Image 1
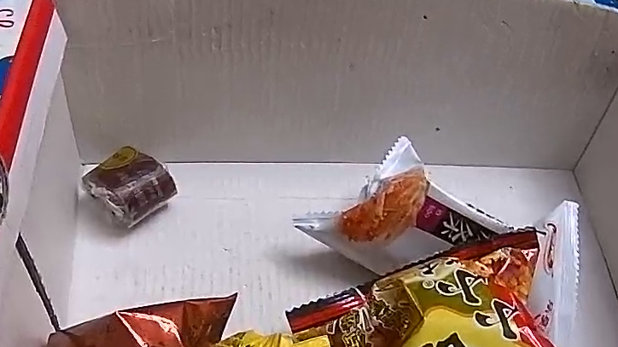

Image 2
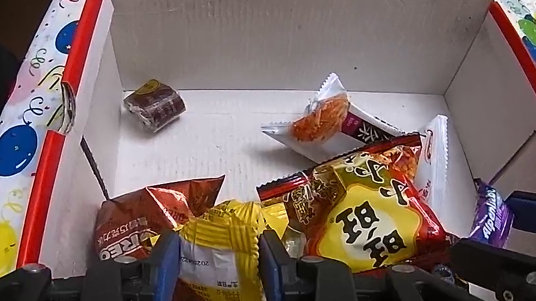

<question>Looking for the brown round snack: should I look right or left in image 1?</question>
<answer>left</answer>
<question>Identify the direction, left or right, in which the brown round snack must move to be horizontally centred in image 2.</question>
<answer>right</answer>
